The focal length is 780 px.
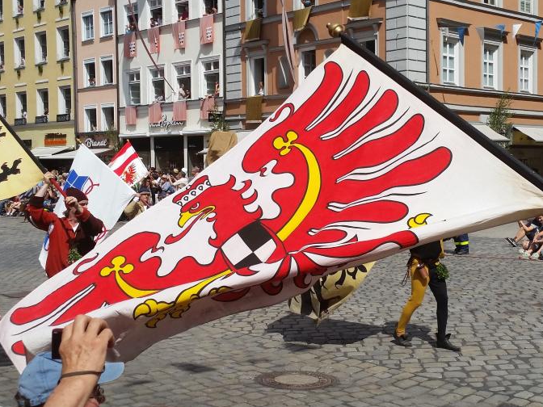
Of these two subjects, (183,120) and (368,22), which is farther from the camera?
(183,120)

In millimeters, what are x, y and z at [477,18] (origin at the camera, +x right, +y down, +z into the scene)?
(7878, -7048, 29195)

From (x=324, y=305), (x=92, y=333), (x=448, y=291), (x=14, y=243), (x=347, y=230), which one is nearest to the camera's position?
(x=92, y=333)

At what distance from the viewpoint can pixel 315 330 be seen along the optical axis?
9.29 m

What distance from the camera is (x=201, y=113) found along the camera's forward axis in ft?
114

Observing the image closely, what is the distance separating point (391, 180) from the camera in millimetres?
3278

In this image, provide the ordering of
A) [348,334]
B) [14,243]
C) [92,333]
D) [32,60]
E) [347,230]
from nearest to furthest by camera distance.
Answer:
[92,333], [347,230], [348,334], [14,243], [32,60]

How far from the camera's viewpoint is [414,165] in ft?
10.7

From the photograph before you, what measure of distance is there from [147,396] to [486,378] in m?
3.02

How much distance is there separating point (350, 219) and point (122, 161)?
11671 millimetres

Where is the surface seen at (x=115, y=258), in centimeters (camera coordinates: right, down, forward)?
(-71, 25, 364)

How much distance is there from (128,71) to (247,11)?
898 cm

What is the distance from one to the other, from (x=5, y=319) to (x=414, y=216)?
1.90 meters

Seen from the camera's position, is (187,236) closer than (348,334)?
Yes

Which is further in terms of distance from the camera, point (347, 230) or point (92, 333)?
point (347, 230)

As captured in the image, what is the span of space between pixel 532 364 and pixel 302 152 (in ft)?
16.0

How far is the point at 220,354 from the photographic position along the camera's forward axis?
829 cm

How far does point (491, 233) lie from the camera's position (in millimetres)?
21242

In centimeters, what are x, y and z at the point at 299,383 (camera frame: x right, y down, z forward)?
(25, 161, 704)

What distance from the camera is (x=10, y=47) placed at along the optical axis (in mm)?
47686

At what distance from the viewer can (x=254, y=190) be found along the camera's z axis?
3.60 metres

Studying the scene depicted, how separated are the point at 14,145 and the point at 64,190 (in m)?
1.90

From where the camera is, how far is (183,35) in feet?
117
